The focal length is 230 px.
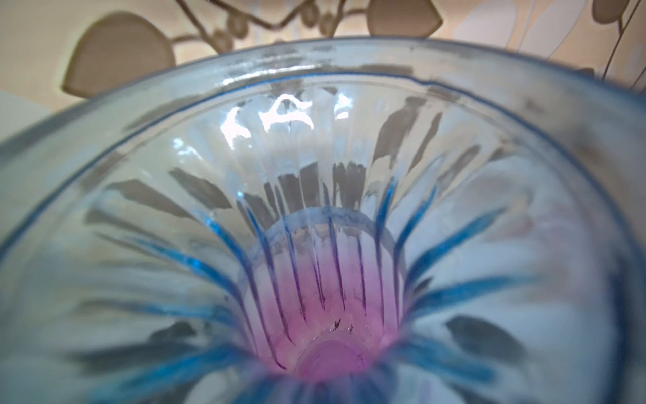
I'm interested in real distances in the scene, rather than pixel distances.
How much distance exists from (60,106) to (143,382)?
228 millimetres

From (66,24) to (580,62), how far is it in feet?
1.86

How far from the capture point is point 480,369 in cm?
6.7

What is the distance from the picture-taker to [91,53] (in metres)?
0.17

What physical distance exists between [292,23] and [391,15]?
3.77 inches

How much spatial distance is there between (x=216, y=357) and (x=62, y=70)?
0.22m

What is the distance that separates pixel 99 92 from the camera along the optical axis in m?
0.18

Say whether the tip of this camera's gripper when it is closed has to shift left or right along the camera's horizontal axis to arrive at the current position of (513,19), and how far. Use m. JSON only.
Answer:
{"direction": "right", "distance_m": 0.215}

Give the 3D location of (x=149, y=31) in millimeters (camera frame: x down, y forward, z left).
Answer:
(-120, 170, 130)

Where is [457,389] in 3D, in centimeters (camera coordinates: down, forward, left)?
(6.5, 8.3, -5.0)

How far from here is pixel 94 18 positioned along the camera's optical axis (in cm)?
15.8

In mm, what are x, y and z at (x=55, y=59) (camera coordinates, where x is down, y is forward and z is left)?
(-96, 163, 193)

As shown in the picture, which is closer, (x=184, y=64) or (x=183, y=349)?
(x=183, y=349)

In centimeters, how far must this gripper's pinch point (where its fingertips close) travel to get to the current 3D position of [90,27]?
24.1

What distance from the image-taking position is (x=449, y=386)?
82 mm

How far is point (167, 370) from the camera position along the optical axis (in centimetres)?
7.0

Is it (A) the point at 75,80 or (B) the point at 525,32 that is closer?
(A) the point at 75,80

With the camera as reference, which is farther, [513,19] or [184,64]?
[513,19]

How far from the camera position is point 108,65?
0.17 metres

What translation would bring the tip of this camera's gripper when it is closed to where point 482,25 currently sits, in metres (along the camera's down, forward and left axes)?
(-0.230, 0.150, -0.176)

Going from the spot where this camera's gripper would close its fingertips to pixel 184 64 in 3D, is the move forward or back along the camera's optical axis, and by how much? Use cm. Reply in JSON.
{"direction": "forward", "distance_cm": 9.1}

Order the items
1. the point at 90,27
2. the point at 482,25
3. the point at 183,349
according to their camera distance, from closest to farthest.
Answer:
the point at 183,349 → the point at 90,27 → the point at 482,25

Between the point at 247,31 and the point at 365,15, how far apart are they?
10.8cm

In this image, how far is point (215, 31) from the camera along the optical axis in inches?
7.17

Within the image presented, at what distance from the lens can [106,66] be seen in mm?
173

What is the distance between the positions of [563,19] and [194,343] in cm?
46.2

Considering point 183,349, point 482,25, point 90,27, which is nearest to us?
point 183,349
